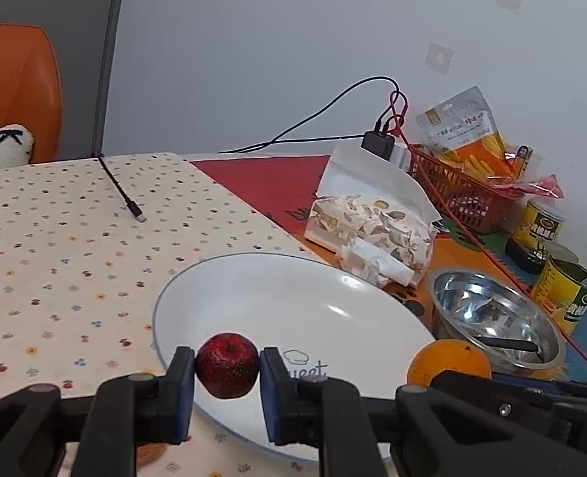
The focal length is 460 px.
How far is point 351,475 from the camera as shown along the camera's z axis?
65mm

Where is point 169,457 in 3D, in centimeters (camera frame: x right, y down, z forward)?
(-6.5, 12.0, 22.3)

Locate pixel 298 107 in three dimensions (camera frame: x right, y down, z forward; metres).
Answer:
(0.016, -0.322, 1.093)

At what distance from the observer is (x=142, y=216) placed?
17.81 inches

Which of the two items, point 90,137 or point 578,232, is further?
point 90,137

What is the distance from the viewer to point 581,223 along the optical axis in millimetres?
699

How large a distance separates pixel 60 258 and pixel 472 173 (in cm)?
66.4

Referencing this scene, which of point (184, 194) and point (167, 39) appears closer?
point (184, 194)

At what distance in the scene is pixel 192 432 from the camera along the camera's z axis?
0.244 m

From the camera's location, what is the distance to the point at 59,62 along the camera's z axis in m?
1.501

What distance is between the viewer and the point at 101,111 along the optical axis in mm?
1749

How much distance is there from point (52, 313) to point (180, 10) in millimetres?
1324

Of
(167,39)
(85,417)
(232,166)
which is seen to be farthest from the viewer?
(167,39)

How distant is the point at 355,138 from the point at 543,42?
47.1cm

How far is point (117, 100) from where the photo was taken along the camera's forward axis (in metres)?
1.661

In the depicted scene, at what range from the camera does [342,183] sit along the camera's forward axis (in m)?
0.487

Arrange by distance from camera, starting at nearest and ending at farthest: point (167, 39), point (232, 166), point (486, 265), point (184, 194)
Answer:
point (184, 194)
point (486, 265)
point (232, 166)
point (167, 39)

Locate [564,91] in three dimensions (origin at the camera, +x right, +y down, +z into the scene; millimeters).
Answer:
(492, -259, 678)

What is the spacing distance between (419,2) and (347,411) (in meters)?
0.939

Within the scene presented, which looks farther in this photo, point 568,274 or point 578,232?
point 578,232

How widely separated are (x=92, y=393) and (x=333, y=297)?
204 millimetres

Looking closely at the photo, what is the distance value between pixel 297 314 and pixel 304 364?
0.167 ft

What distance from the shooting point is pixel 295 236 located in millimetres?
518
